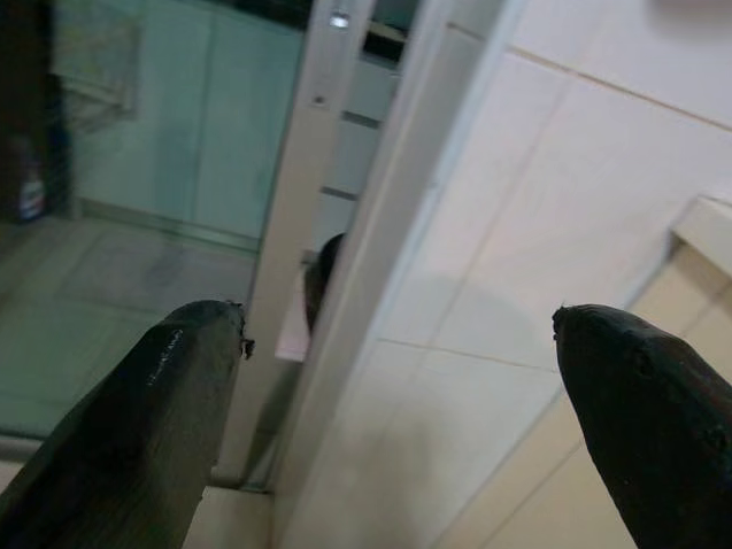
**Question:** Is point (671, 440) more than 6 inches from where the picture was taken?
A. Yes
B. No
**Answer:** B

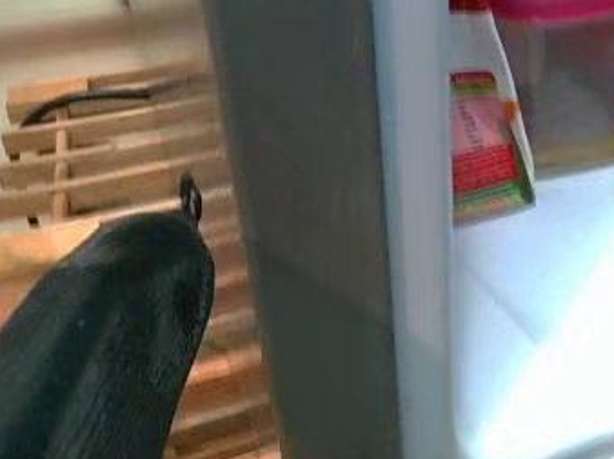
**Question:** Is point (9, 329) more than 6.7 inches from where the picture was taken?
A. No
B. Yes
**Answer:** A

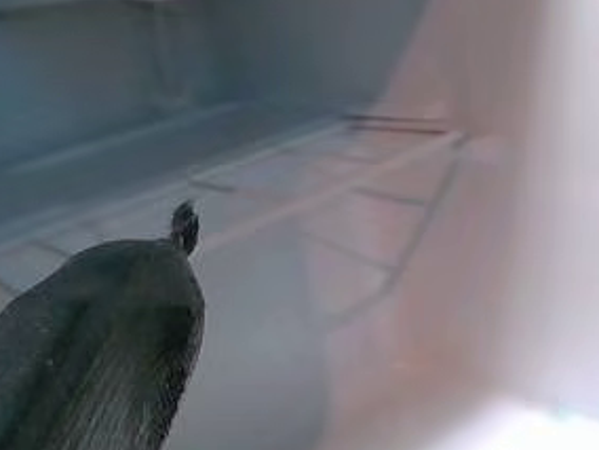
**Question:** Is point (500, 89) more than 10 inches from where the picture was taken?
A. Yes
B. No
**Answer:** A

